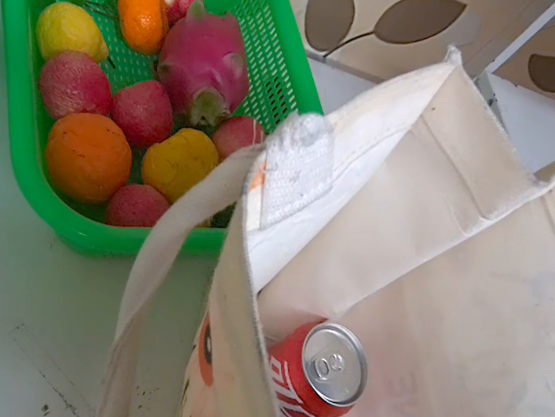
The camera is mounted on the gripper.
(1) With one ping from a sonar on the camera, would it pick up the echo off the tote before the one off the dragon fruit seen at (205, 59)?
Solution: yes
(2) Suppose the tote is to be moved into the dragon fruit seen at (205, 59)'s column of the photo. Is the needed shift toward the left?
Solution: yes
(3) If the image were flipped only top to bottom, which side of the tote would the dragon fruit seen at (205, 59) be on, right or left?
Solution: left
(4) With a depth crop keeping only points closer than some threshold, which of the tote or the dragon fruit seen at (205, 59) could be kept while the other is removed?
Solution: the tote
